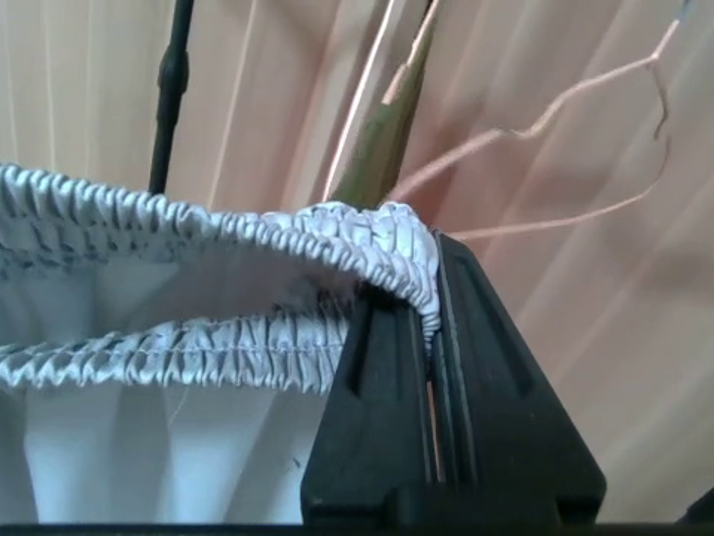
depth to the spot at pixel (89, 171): 93.6 centimetres
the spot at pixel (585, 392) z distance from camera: 66.6 centimetres
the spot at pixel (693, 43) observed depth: 44.7 centimetres
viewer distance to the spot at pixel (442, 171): 62.8 centimetres
